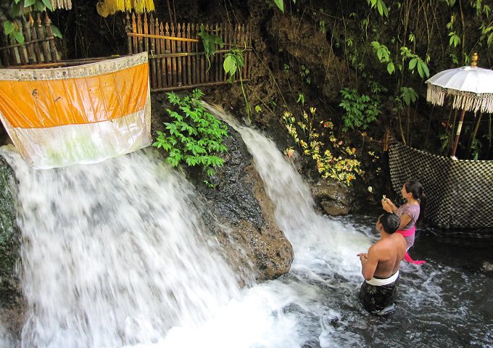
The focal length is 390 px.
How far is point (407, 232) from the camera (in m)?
5.64
